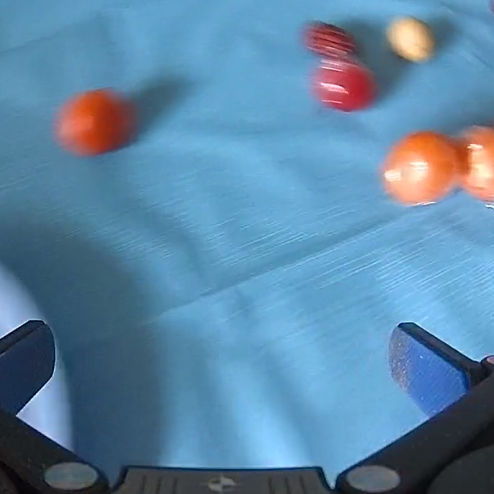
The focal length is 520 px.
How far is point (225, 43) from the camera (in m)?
0.321
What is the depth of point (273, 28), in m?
0.323
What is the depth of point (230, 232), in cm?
25.9
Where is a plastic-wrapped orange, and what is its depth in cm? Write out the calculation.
Pixel: (422, 162)
Edge pixels: (421, 132), (421, 204)
Apparent size = 204 - 132 = 72 px
Actual size ≈ 3.5 cm
Distance = focal length * actual size / apparent size = 520 * 3.5 / 72 = 25.3 cm
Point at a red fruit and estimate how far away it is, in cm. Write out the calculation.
Pixel: (342, 81)
Edge pixels: (344, 58), (344, 110)
Apparent size = 110 - 58 = 52 px
Actual size ≈ 2.9 cm
Distance = focal length * actual size / apparent size = 520 * 2.9 / 52 = 29.0 cm
